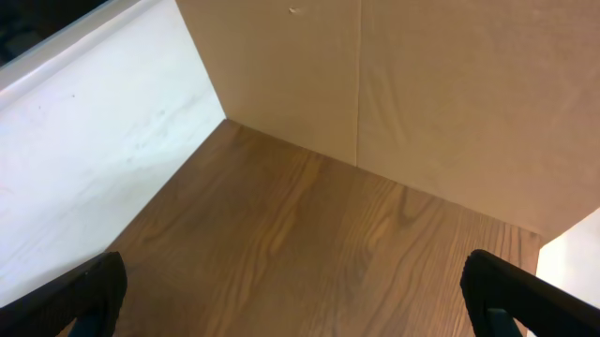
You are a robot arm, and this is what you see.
Give me the range from the camera to the white wall near 84,149. Measure in m. Reply in plain English. Close to 0.577 m.
How much is the distance from the surface at 72,254 to the surface at 182,278 in m? Reply in plain English. ~0.237 m
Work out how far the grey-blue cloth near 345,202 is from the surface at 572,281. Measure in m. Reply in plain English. I'd need a view that shows the grey-blue cloth, and this one doesn't.
Could you estimate how far the surface at 85,155 is from the camera in m? Reply in plain English. It's roughly 0.581 m from the lens.
Where along the depth axis is the beige panel near 450,94, counting from the camera in m? Reply in plain English. Roughly 0.454 m from the viewpoint.
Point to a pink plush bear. There isn't a pink plush bear in this view.
